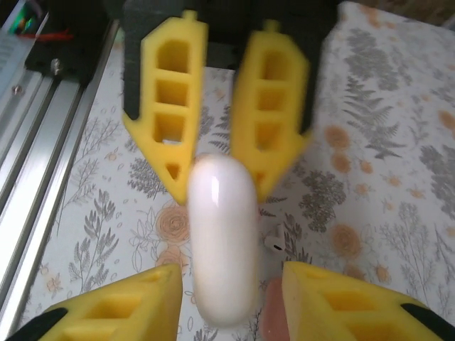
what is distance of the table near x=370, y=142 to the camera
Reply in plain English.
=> The distance from the camera to the table is 402 mm.
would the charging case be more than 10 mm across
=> Yes.
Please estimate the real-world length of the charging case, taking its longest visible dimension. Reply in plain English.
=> The real-world length of the charging case comes to approximately 57 mm.
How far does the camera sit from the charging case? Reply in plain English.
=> The distance between the lens and the charging case is 86 mm.
